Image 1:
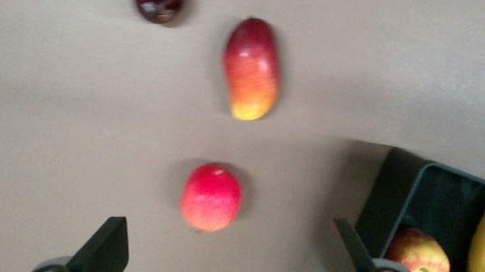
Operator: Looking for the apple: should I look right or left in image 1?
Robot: right
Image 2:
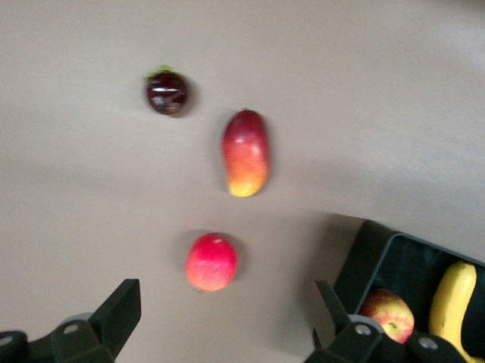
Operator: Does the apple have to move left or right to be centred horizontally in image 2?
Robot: left
